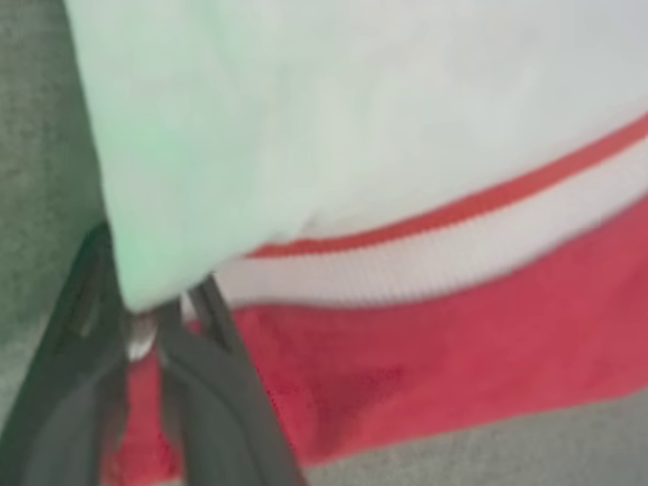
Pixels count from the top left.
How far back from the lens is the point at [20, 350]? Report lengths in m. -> It's 0.091 meters away.
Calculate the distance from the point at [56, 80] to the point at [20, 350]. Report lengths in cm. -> Best guess: 3.8 centimeters.
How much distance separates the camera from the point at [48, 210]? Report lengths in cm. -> That's 8.7 centimeters.
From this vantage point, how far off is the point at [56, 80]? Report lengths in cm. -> I'd say 8.2 centimeters.
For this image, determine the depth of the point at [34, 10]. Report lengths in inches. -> The camera is 3.0 inches from the point at [34, 10].
